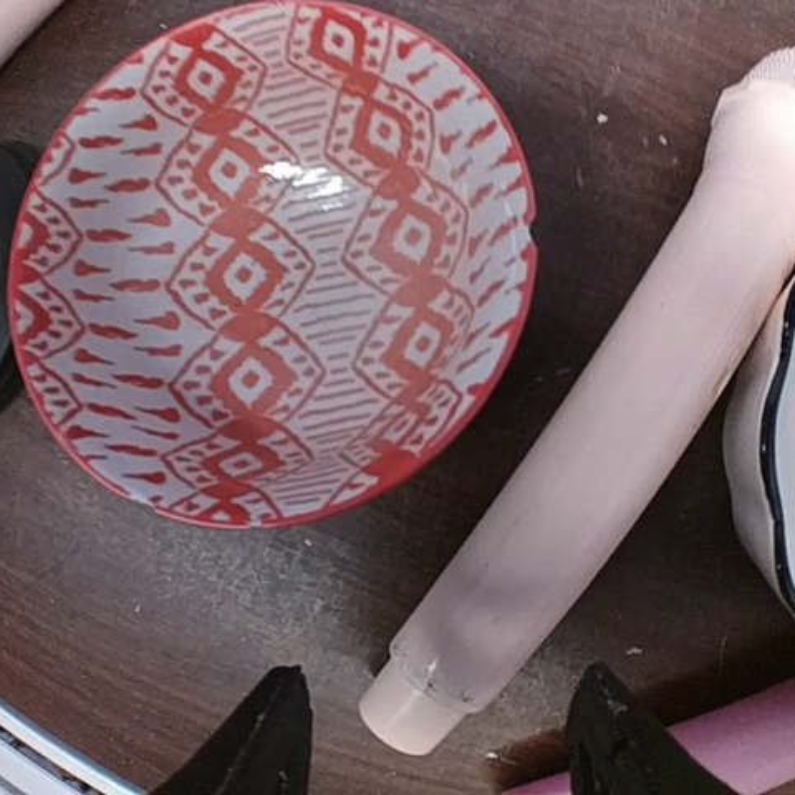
> If this photo were mirrored left to right, would the cream microphone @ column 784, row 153 end up on the right half?
no
> To back off from the cream microphone, should the gripper head left or right in the camera's view?
left
